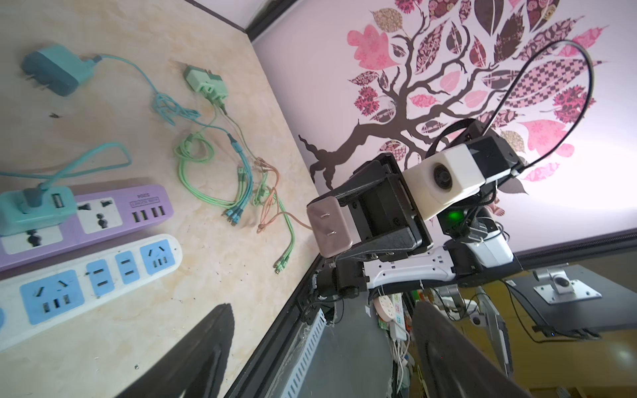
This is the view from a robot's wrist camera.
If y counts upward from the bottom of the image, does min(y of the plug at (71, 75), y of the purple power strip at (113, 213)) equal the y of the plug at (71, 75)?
No
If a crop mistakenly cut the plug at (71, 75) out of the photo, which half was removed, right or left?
Left
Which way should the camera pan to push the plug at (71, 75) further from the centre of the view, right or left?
Right
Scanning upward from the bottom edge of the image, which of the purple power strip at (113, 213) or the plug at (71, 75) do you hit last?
The plug
